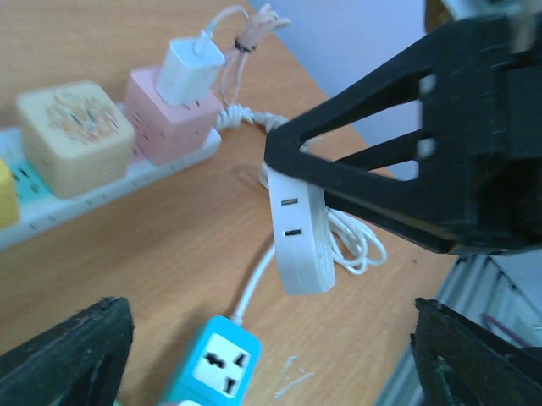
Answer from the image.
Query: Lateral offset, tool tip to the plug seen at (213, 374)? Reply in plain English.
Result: Approximately 0.041 metres to the left.
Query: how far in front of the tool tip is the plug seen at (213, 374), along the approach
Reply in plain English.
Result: About 0.084 metres, forward only.
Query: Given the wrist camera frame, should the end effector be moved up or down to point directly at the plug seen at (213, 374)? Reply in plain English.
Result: Down, as the camera sees it.
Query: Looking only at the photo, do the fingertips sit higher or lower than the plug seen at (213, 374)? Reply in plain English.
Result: The fingertips are higher in the photo.
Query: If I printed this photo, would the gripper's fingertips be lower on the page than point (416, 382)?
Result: No.
